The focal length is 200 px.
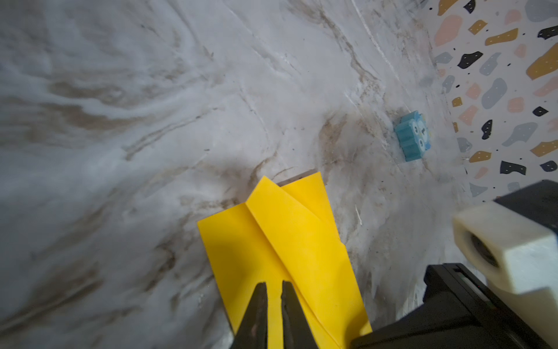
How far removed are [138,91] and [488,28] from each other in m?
0.73

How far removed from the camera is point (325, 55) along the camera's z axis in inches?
7.63

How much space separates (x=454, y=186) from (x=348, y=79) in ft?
1.12

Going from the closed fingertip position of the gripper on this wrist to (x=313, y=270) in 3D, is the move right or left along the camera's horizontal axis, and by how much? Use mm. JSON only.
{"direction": "right", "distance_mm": 27}

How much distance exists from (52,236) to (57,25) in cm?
7.9

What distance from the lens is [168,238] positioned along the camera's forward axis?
3.56 inches

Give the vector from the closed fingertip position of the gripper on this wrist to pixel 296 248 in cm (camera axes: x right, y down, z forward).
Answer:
(1.4, -1.2, 3.3)

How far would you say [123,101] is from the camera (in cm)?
8.9

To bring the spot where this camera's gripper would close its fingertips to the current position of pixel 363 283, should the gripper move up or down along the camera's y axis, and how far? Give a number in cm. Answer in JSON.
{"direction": "down", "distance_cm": 2.9}

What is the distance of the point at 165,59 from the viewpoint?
10.3 centimetres

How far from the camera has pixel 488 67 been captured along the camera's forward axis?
46.6 centimetres

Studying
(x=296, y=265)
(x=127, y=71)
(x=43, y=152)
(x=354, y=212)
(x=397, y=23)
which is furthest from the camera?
(x=397, y=23)

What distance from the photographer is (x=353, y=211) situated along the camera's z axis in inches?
6.98

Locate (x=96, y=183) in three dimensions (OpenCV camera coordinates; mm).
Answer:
(-72, 0, 79)

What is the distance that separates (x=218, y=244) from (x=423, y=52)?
55.6 cm

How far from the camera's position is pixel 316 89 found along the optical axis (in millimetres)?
176

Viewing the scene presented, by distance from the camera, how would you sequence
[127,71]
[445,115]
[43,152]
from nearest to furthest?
[43,152] < [127,71] < [445,115]

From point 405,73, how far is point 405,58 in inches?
1.48

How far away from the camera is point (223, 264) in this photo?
0.333 ft

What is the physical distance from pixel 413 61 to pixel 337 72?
0.28m

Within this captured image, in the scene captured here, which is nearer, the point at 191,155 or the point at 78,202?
the point at 78,202

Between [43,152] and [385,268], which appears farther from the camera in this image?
[385,268]

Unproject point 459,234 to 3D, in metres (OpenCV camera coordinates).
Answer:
(0.106, 0.027, 0.112)

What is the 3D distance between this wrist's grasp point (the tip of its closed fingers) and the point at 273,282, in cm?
2.1

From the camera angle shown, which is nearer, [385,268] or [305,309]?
[305,309]

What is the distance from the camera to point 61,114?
3.01 inches

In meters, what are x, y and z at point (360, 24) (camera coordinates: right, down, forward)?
(0.112, -0.194, 0.257)
